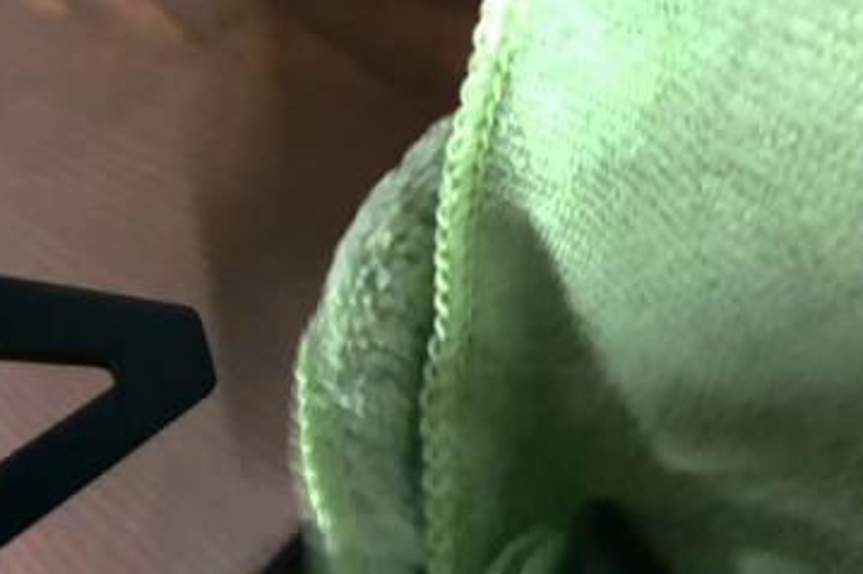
Q: How far must I translate sideways so my jaws align with the cloth near [784, 282] (meters)?
A: Right by 0.043 m
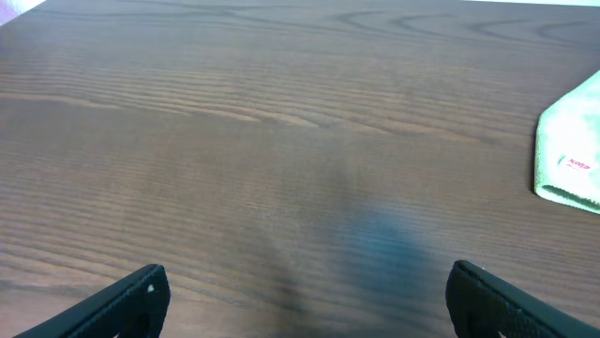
Q: How far must I translate sideways so my jaws align with the cloth near [567, 139] (meters)?
A: Right by 0.252 m
